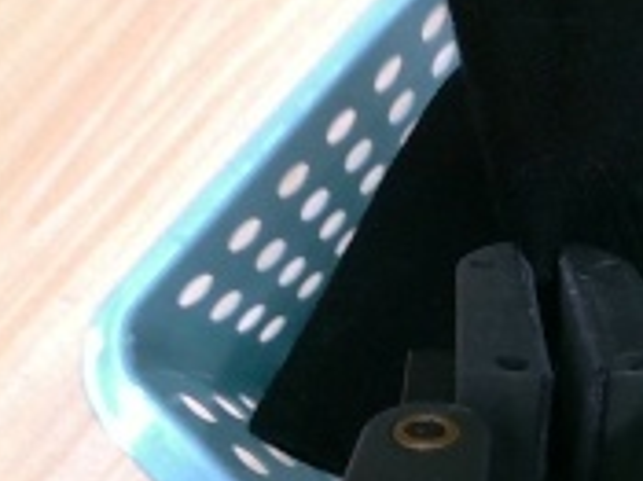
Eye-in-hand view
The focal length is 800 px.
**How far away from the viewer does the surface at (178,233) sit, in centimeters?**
I'd say 16 centimeters.

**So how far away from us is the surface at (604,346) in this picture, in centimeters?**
Looks like 8 centimeters.

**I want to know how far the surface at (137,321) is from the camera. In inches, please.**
It's 6 inches away.

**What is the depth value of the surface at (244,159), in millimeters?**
Estimated at 162 millimeters.

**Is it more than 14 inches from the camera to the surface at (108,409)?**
no

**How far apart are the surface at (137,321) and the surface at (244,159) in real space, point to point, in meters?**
It comes to 0.04 meters.

